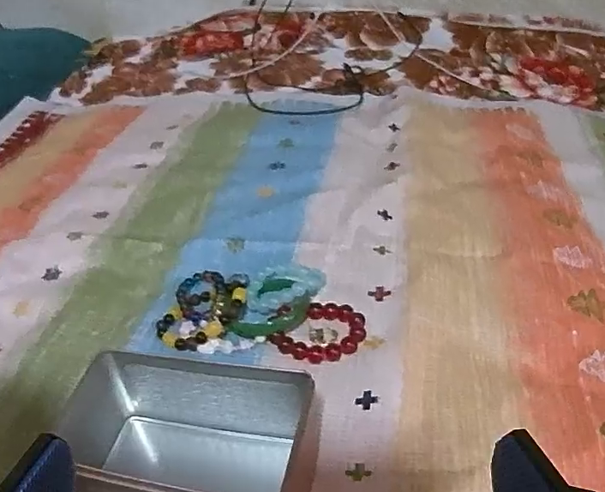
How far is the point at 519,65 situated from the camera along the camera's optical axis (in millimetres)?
863

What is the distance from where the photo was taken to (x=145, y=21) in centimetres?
112.8

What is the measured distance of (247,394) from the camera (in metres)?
0.314

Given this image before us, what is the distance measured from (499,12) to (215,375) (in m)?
0.987

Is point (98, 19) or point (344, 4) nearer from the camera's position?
point (344, 4)

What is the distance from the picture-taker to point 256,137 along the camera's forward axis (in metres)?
0.724

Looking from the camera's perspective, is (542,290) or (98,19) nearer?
(542,290)

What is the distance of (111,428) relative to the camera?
323 mm

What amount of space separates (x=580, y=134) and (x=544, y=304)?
412 mm

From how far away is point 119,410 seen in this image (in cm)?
33.4

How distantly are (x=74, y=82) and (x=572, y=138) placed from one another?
0.944 meters

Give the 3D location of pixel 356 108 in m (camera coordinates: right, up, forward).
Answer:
(0.081, 0.209, 0.781)

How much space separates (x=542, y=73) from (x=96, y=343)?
0.839 metres

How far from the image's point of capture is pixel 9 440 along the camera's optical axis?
1.074 feet

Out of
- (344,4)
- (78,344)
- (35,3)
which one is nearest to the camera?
(78,344)

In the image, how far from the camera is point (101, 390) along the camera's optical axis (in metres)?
0.316

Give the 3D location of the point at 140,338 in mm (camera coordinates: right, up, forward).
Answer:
(-134, -75, 420)
